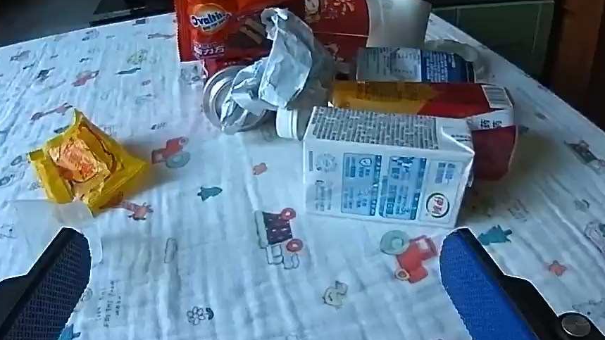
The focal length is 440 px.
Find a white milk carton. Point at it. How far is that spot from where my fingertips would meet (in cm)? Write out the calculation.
Where the fingertips would meet: pixel (265, 223), depth ≈ 13.1 cm
White milk carton: pixel (369, 165), depth ≈ 25.7 cm
Forward = object depth - fingertip depth = 25.7 - 13.1 = 12.6 cm
Right of the fingertips ≈ 6.3 cm
Down from the fingertips ≈ -0.1 cm
Distance = √(forward² + right² + down²) = √(12.6² + 6.3² + (-0.1)²) = 14.1 cm
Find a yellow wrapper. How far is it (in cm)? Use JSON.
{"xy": [84, 162], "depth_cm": 33.6}
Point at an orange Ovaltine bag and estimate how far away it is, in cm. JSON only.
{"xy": [220, 29], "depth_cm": 34.2}
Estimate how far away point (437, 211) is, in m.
0.261
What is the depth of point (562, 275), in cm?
21.2
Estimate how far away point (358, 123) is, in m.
0.269
